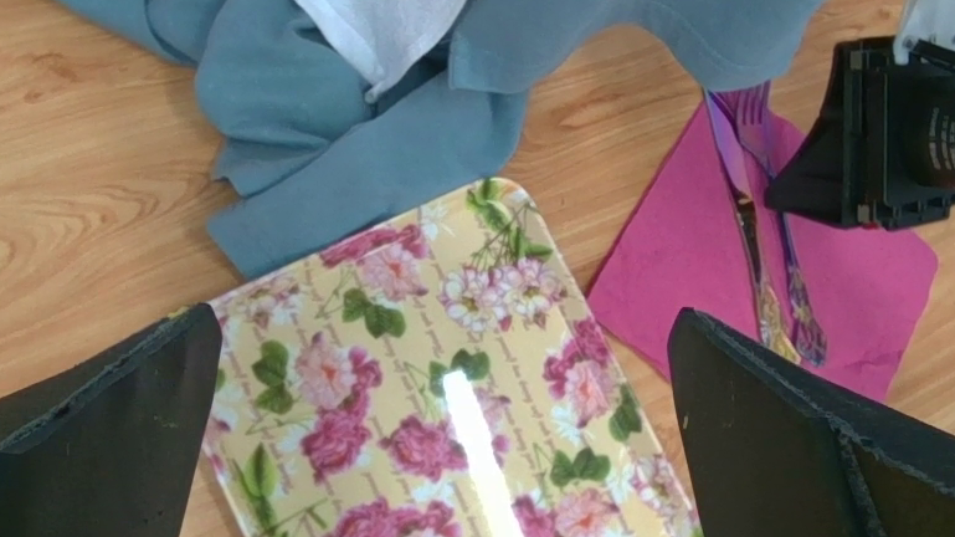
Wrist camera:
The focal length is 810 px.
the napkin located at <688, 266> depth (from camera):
49.6 centimetres
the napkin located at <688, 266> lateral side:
Right
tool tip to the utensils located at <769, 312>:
40.9 centimetres
